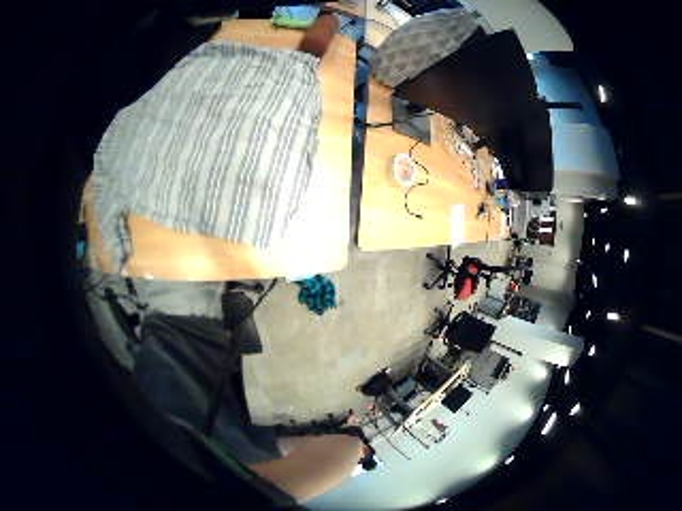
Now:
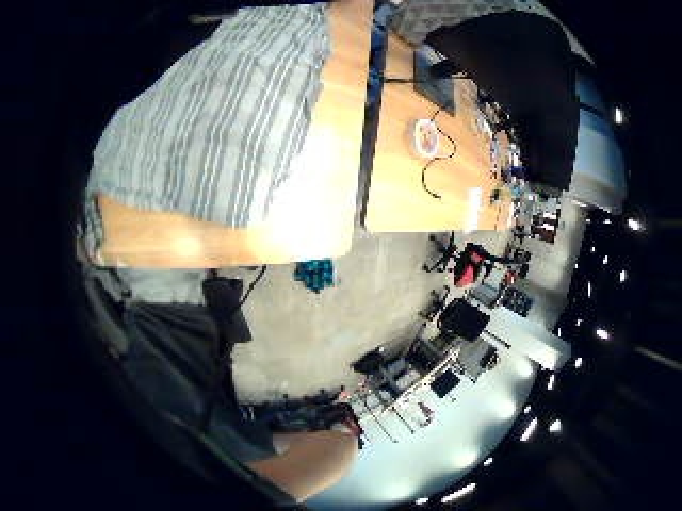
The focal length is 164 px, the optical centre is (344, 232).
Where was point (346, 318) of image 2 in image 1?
[350, 339]
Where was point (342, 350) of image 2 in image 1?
[347, 372]
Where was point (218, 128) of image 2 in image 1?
[245, 175]
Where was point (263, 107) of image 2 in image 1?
[277, 159]
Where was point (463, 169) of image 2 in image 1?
[443, 190]
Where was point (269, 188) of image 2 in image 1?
[284, 218]
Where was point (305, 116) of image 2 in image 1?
[308, 165]
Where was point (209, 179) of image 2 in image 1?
[239, 213]
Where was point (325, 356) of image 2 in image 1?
[331, 379]
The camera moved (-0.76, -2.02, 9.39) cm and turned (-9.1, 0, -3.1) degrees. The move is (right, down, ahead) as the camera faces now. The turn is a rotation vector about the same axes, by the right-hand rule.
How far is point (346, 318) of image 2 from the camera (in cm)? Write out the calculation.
Same point in image 1: (350, 339)
Lens distortion: too large to triangulate
Depth ≈ 146.4 cm
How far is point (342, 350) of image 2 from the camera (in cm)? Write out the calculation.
Same point in image 1: (347, 372)
Lens distortion: too large to triangulate
Depth ≈ 156.9 cm
